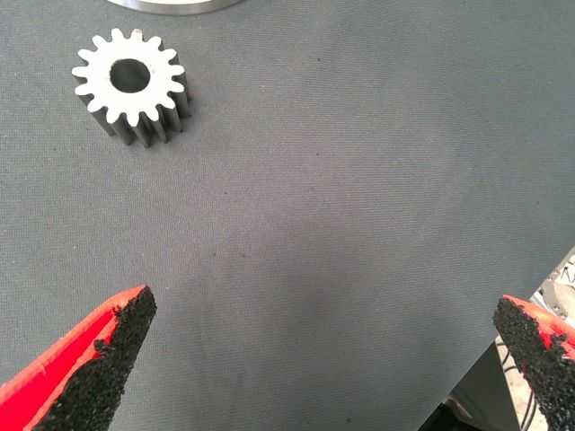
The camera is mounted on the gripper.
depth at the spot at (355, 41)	185 mm
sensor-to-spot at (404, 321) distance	168 mm
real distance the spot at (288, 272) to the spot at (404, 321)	61 mm
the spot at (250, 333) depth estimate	153 mm
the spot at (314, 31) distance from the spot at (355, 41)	23 mm
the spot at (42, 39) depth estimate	153 mm
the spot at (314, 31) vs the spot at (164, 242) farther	the spot at (314, 31)
